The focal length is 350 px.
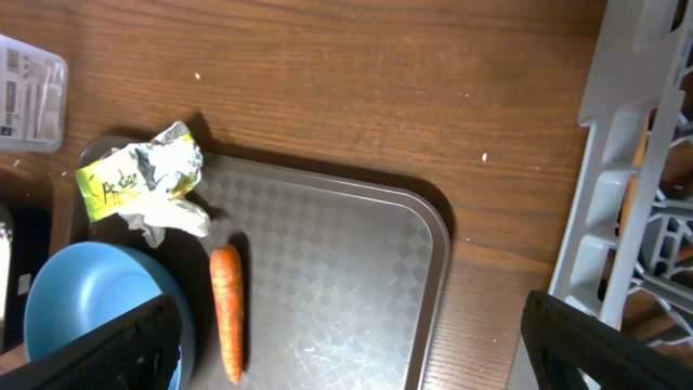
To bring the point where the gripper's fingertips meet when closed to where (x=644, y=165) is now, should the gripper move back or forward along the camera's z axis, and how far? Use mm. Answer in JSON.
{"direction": "forward", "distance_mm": 91}

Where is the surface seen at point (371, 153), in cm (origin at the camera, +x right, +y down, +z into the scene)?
(2.5, -3.6, 31.3)

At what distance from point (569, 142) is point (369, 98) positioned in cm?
16.4

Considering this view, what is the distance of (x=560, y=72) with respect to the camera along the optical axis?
0.27 meters

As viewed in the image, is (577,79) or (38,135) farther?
(38,135)

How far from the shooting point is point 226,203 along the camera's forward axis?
353 mm

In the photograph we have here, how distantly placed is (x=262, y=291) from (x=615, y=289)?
279 mm

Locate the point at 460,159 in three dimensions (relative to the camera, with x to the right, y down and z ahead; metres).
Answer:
(0.098, -0.028, 0.293)

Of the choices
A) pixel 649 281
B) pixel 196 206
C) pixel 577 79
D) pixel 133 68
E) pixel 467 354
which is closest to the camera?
pixel 649 281

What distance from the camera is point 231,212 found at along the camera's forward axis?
35.2cm

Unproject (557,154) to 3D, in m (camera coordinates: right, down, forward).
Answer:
(0.167, -0.031, 0.272)

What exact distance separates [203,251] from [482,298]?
0.27m

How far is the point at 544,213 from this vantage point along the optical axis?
0.28 metres

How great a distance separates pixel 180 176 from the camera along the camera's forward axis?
0.34 m

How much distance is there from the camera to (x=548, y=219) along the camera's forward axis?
275 millimetres

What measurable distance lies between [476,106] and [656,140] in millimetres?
126

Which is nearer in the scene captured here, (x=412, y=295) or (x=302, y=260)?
(x=412, y=295)

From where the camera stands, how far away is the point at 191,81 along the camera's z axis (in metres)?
0.36

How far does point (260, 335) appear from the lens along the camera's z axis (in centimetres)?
34.7

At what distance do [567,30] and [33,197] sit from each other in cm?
59.5

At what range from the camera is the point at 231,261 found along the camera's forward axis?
32.8 cm

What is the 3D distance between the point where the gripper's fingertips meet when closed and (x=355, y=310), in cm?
23.5

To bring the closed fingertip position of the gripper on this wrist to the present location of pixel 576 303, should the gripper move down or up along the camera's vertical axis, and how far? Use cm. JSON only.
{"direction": "down", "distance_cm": 3.8}

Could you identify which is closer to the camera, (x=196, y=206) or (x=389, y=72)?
(x=389, y=72)

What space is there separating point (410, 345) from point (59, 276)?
366mm

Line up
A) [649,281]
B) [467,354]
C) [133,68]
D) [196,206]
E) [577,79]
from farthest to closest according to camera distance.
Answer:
[133,68]
[196,206]
[467,354]
[577,79]
[649,281]

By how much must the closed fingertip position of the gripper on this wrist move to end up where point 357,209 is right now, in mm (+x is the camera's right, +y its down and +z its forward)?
(13, -20, 221)
